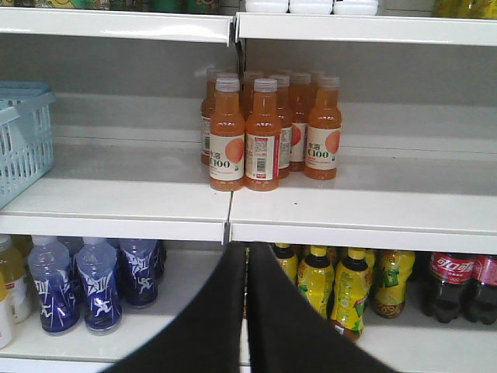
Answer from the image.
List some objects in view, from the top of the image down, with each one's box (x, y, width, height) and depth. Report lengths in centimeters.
orange juice bottle: [201, 68, 23, 97]; 77.2 cm
orange juice bottle: [241, 71, 22, 49]; 68.4 cm
orange juice bottle: [310, 71, 15, 38]; 76.6 cm
orange juice bottle: [289, 72, 22, 100]; 74.8 cm
orange juice bottle: [269, 75, 24, 104]; 69.5 cm
orange juice bottle: [304, 76, 38, 104]; 72.1 cm
orange juice bottle: [210, 77, 35, 114]; 65.3 cm
orange juice bottle: [245, 78, 36, 113]; 65.9 cm
light blue plastic basket: [0, 81, 55, 127]; 65.0 cm
yellow bottle: [0, 235, 32, 88]; 72.7 cm
yellow bottle: [297, 245, 38, 73]; 70.7 cm
yellow bottle: [330, 248, 40, 92]; 70.1 cm
yellow bottle: [373, 250, 42, 69]; 77.2 cm
cola bottle: [422, 252, 52, 71]; 76.9 cm
cola bottle: [464, 255, 33, 70]; 79.3 cm

